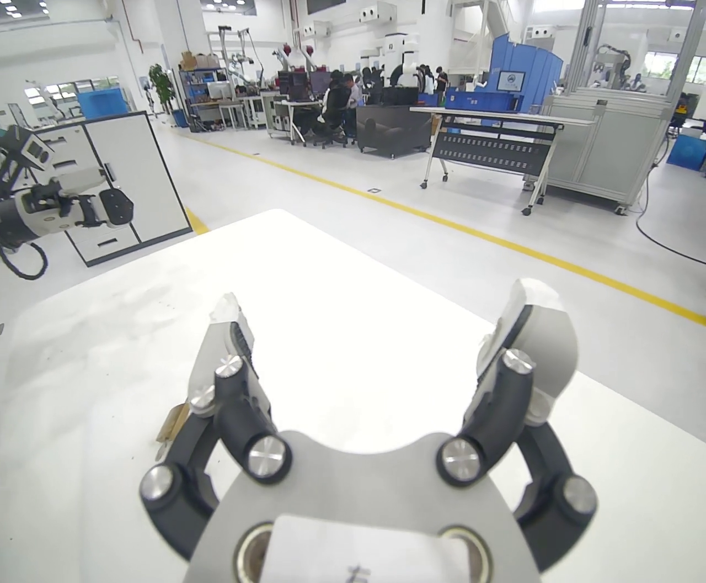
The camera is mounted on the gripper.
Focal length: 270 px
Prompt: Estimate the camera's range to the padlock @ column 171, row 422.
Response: 0.28 m

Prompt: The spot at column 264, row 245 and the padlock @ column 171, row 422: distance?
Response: 0.39 m

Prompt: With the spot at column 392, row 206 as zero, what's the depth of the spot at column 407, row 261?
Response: -0.76 m

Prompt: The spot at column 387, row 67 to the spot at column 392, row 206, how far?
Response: 2.60 m

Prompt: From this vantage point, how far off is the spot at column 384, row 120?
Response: 3.99 m

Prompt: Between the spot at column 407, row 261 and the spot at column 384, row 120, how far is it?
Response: 3.18 m

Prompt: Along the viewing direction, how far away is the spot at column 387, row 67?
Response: 3.69 m

